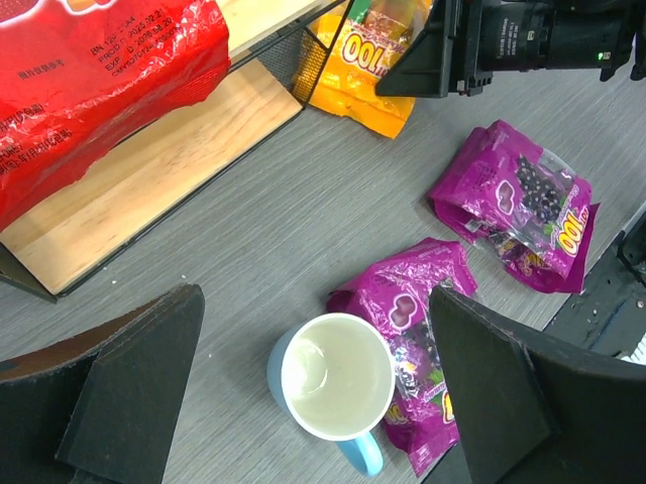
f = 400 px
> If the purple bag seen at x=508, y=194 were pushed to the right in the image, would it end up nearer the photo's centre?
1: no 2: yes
1
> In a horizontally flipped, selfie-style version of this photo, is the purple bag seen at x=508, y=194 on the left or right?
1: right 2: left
2
